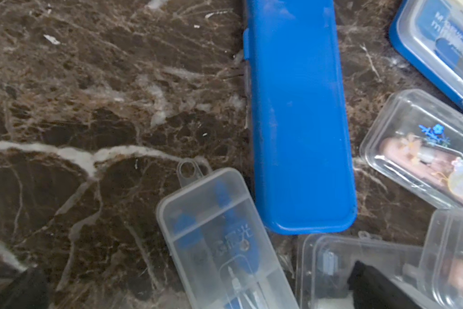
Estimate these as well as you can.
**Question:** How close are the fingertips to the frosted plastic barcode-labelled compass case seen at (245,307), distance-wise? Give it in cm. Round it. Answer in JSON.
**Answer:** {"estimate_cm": 5}

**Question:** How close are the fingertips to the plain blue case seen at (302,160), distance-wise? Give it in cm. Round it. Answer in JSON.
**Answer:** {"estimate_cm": 8}

